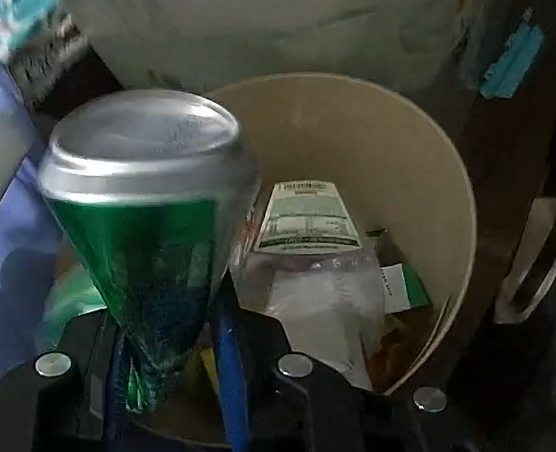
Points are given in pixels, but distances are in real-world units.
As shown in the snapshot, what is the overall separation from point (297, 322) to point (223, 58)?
229 mm

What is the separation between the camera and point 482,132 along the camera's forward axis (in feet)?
1.526

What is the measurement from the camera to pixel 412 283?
9.61 inches

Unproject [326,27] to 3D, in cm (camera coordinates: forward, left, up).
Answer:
(24.6, -3.4, 11.5)

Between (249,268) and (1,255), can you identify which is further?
(1,255)

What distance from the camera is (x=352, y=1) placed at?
0.738ft

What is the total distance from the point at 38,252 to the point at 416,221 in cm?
21.1

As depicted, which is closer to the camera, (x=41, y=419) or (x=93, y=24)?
(x=41, y=419)

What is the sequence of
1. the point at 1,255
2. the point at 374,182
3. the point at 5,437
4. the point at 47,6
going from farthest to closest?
the point at 47,6, the point at 374,182, the point at 1,255, the point at 5,437

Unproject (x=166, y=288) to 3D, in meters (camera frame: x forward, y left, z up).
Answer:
(0.081, 0.021, -0.012)

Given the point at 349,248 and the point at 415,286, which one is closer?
the point at 349,248

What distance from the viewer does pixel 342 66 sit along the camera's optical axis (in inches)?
10.51

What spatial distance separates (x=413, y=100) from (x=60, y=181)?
0.287 metres

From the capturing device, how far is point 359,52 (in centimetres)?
25.7

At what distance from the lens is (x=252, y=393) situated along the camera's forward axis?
0.079 m

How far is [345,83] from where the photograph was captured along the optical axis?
0.248 metres

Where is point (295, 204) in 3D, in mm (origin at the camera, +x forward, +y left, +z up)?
(204, -8, 10)

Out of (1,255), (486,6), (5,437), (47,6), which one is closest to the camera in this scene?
(5,437)

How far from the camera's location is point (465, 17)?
1.053 ft

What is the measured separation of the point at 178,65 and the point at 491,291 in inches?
13.85

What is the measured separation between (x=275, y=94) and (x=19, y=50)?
0.374m

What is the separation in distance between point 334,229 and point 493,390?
0.900ft

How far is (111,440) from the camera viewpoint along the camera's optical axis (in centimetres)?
6.8
